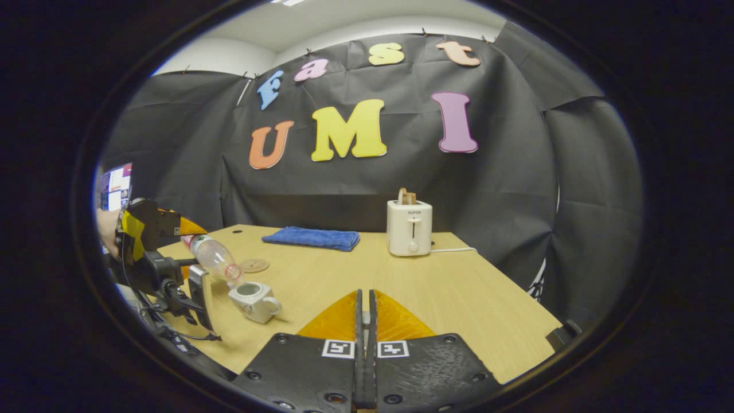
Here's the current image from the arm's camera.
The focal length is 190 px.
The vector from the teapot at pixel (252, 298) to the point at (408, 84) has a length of 38.7 inches.
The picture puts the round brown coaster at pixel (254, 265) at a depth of 16.1 inches.
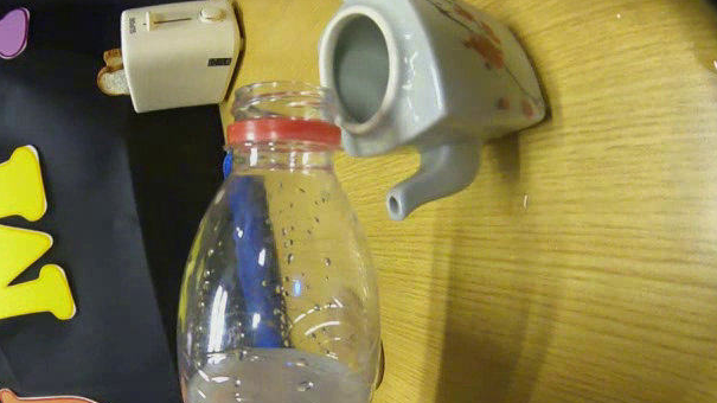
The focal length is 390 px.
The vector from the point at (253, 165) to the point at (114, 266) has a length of 23.1 inches.
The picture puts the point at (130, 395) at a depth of 19.6 inches.
